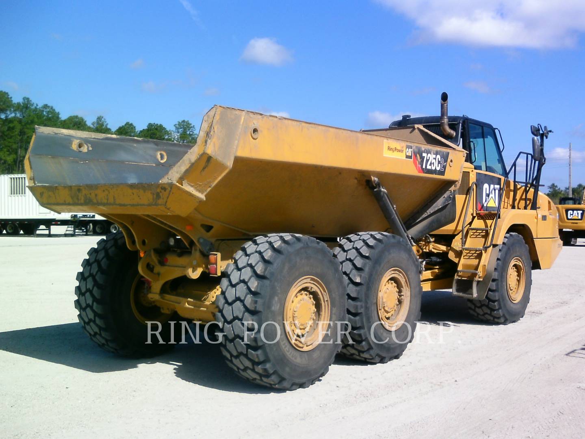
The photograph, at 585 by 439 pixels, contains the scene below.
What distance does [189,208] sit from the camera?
13.9ft

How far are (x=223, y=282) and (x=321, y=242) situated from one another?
98 centimetres

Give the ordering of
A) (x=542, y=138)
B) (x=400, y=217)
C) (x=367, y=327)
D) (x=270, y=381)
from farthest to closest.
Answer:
(x=542, y=138) > (x=400, y=217) > (x=367, y=327) > (x=270, y=381)

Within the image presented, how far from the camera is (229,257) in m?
5.05

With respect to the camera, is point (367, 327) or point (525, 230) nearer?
point (367, 327)

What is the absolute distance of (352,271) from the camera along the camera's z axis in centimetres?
534

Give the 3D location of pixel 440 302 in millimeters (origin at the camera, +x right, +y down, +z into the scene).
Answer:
(2395, 1334, 9648)

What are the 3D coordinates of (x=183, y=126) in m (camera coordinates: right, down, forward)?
(-7.69, -6.55, 42.19)

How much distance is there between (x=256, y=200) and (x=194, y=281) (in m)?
1.12

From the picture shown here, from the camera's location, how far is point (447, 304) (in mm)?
9430

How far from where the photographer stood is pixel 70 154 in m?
5.35

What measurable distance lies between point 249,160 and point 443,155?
2.83m

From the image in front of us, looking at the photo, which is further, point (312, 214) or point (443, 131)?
point (443, 131)

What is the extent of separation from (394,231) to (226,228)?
6.33ft

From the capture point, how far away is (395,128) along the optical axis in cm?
752

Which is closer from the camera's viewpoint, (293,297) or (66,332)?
(293,297)

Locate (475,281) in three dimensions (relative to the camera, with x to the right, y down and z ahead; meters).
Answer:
(2.19, 0.74, 7.15)

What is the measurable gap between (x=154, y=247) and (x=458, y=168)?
345cm

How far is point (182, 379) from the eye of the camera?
5.08 metres

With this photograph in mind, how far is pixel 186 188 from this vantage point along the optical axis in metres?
4.07

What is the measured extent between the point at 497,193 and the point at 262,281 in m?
4.51

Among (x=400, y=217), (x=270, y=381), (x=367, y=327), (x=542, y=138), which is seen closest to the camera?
(x=270, y=381)

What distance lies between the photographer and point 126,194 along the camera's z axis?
14.1ft
